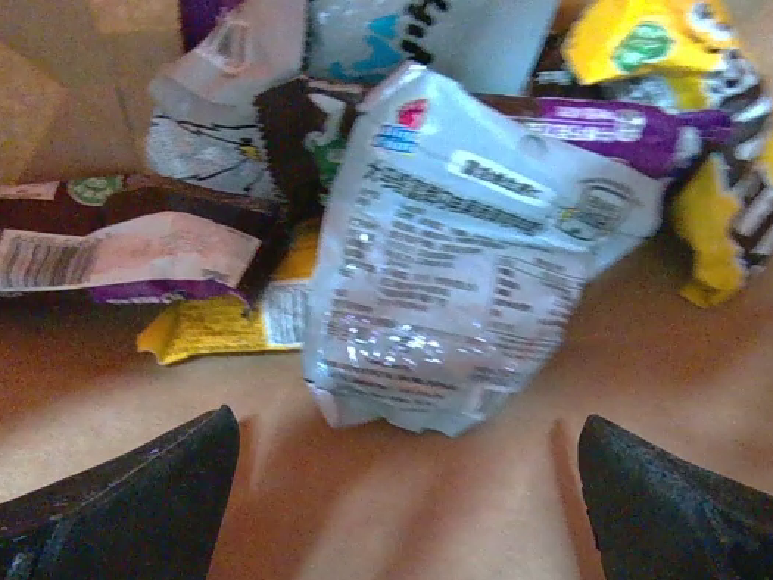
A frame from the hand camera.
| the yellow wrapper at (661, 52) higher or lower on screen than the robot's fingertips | higher |
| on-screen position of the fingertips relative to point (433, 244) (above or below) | below |
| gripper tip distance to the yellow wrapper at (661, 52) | 4.8 inches |
